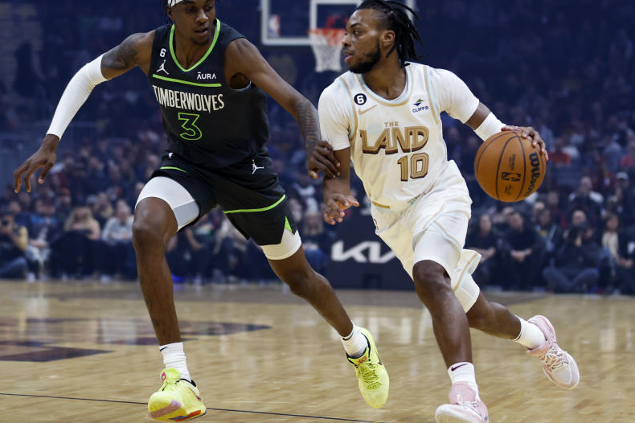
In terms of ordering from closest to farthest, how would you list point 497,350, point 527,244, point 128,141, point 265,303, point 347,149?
point 347,149, point 497,350, point 265,303, point 527,244, point 128,141

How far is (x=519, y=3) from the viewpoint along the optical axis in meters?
19.9

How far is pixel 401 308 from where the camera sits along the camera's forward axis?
1081cm

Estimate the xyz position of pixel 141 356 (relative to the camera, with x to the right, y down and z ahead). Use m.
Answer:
(-1.19, 0.98, 6.67)

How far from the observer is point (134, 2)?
20488 mm

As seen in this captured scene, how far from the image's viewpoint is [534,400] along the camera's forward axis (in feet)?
16.5

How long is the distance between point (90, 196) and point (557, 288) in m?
7.56

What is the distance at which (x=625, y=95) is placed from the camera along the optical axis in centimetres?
1779

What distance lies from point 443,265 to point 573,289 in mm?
9505

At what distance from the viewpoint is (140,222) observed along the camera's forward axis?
436 cm

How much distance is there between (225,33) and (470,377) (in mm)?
1984

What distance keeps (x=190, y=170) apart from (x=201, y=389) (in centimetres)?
130

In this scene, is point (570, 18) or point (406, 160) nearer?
point (406, 160)

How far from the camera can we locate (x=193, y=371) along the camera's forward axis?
5.97 m

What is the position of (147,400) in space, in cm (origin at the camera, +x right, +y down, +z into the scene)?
(-86, 95, 495)

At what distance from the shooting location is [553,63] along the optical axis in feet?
62.3

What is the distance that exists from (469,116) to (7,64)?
1653 cm

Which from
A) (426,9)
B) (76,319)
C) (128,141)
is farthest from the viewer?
(426,9)

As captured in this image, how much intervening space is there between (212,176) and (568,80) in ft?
48.3

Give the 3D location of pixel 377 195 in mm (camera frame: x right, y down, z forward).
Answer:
(275, -76, 4530)

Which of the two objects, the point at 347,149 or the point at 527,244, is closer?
the point at 347,149

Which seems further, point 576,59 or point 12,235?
point 576,59

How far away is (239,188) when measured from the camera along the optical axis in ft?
15.6
